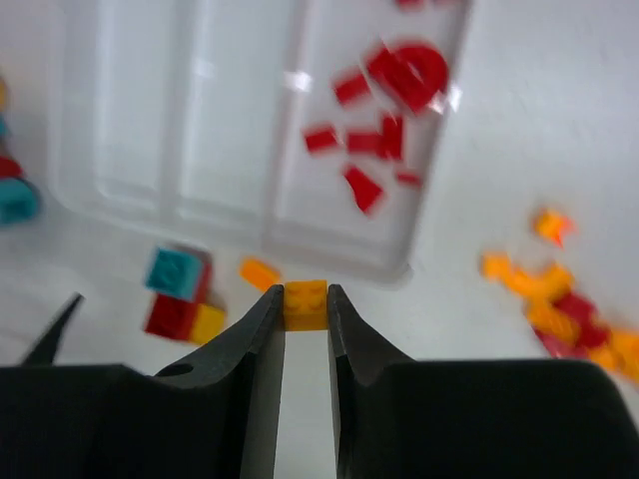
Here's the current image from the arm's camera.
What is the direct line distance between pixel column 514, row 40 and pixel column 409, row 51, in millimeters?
63 millimeters.
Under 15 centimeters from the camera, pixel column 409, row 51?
Nope.
